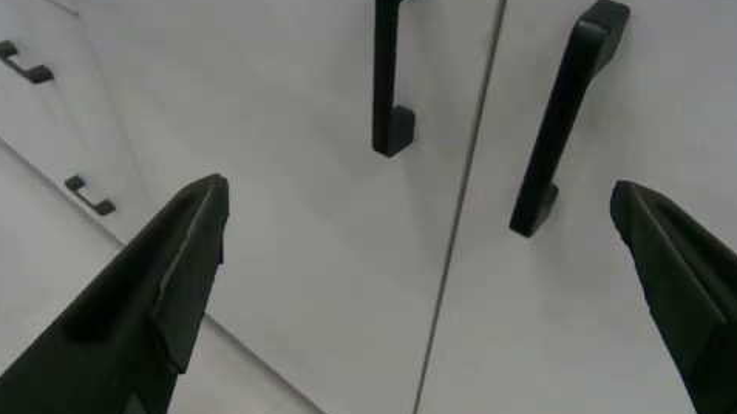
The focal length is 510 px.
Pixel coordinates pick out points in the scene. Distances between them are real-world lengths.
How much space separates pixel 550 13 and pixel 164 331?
0.169m

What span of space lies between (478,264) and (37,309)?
33.21 inches

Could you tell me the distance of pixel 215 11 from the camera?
1.043 ft

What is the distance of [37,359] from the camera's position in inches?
2.82

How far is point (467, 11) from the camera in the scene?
0.681 feet

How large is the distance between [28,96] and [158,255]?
76.9 centimetres

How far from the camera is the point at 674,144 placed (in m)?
0.182

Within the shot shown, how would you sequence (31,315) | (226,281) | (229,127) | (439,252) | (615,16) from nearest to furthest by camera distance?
(615,16) → (439,252) → (229,127) → (226,281) → (31,315)

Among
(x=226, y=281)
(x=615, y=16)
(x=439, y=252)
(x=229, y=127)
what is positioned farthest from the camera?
(x=226, y=281)

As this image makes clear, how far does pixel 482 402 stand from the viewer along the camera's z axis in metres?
0.372

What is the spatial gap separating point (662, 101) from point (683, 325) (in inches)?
4.41

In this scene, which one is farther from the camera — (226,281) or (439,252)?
(226,281)

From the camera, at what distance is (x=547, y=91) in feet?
0.666

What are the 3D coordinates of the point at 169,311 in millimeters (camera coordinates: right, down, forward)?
(-34, 18, 88)

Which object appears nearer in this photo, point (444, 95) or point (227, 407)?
point (444, 95)

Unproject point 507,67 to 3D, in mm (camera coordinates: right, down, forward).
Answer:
(58, -58, 209)

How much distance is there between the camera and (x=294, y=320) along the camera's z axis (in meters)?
0.525

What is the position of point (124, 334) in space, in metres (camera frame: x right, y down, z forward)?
(-0.037, 0.019, 0.077)

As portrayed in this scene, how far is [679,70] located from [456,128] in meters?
0.100

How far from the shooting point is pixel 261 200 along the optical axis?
1.380 ft

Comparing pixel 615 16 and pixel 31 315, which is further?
pixel 31 315

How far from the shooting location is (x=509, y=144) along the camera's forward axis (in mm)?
230

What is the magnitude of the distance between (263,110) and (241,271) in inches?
9.65
